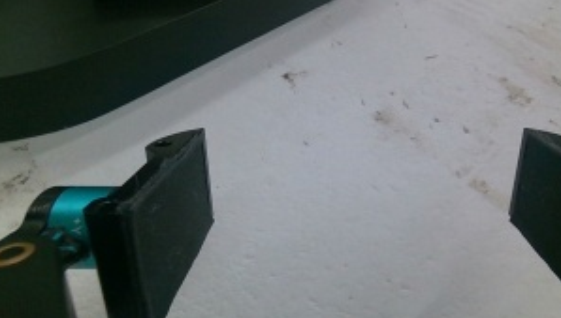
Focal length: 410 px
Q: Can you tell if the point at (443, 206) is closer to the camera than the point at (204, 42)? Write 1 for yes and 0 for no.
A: 1
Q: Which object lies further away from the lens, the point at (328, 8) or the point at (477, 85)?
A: The point at (328, 8).
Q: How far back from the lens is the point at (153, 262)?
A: 78 mm.
